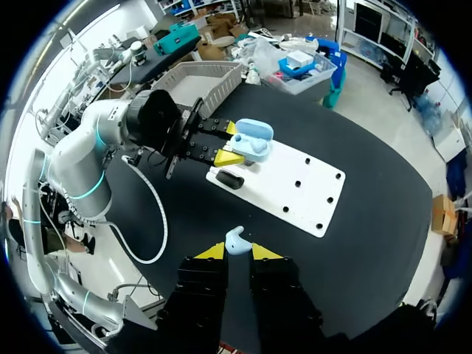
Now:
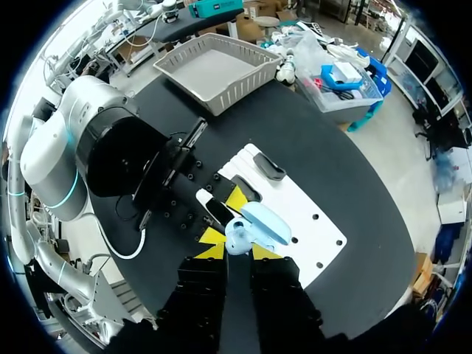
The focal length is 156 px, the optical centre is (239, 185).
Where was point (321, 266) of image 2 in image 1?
[332, 201]
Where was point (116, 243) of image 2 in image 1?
[140, 251]
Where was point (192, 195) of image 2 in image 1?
[202, 180]
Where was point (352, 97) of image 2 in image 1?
[311, 76]
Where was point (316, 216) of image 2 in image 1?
[308, 160]
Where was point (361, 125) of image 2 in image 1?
[334, 103]
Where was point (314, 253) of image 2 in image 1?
[320, 191]
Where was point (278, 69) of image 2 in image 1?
[245, 77]
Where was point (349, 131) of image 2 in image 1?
hidden
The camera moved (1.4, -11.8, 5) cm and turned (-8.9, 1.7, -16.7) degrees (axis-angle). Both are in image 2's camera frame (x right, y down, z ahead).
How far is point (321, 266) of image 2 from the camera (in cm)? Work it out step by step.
Match in image 1: (332, 201)
Lens distortion: too large to triangulate
Depth ≈ 24.8 cm
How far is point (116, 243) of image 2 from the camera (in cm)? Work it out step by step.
Match in image 1: (140, 251)
Lens distortion: too large to triangulate
Depth ≈ 31.7 cm
